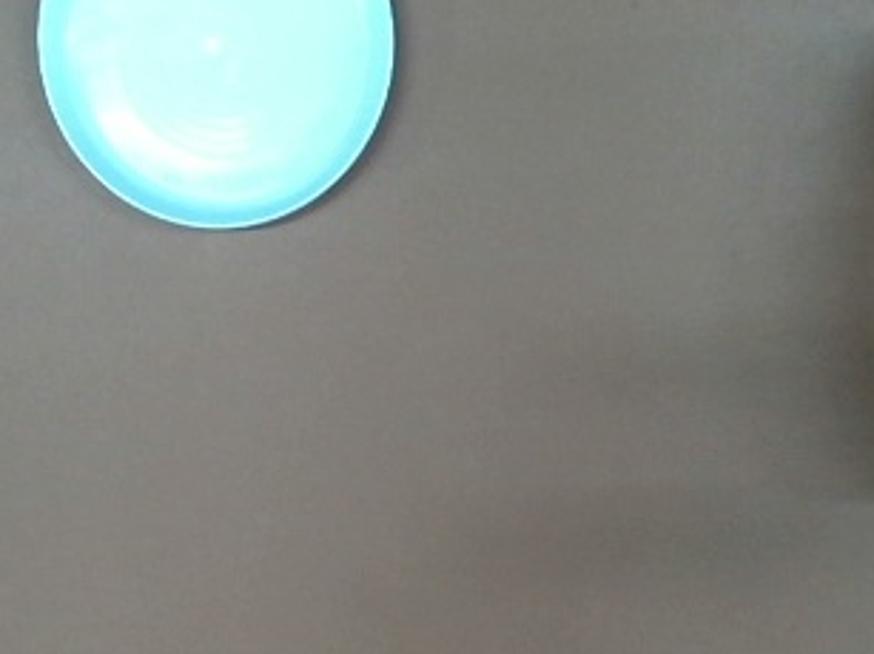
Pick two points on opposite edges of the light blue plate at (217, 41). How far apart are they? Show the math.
True size: about 18.6 cm
Opposite edges: (38, 39), (394, 39)
Apparent size = 394 - 38 = 356 px
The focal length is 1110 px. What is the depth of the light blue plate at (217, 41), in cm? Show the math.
Distance = focal length * true size / apparent size = 1110 * 18.6 / 356 = 58.0 cm
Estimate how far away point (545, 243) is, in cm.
60.6
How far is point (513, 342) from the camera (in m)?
0.618
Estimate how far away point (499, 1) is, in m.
0.579
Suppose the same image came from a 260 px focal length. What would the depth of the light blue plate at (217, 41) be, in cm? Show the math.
Distance = focal length * true size / apparent size = 260 * 18.6 / 356 = 13.6 cm
